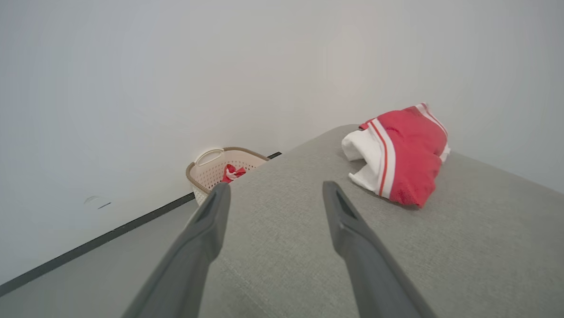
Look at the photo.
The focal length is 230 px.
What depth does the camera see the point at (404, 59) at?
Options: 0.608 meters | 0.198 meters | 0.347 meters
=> 0.608 meters
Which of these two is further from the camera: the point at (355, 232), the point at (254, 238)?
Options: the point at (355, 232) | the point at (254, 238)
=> the point at (254, 238)
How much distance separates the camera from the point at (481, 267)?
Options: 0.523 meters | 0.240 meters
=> 0.240 meters
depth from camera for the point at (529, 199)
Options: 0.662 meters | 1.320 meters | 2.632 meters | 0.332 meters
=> 0.332 meters
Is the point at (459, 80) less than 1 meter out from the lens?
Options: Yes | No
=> Yes
